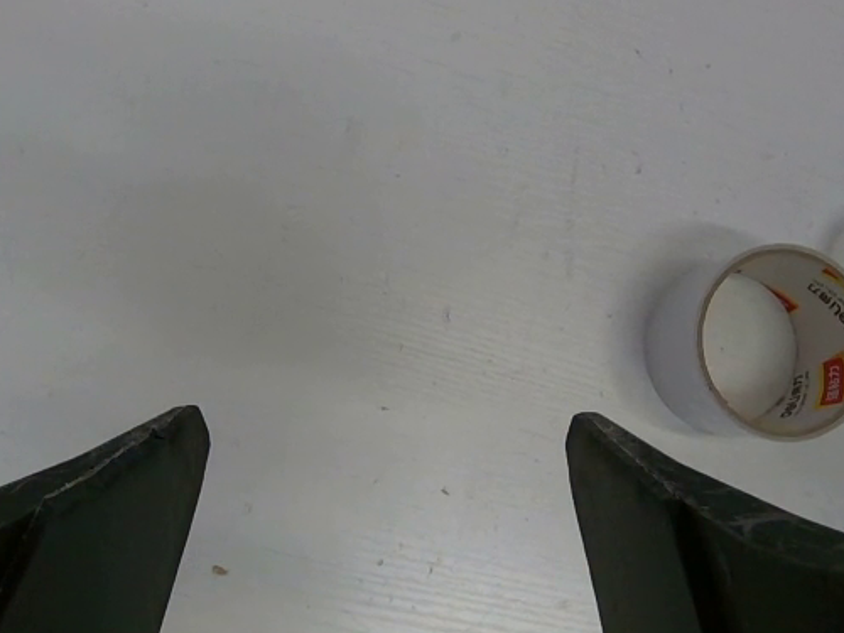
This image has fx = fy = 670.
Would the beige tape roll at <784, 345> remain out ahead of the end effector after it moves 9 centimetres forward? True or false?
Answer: True.
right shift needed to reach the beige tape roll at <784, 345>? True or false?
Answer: True.
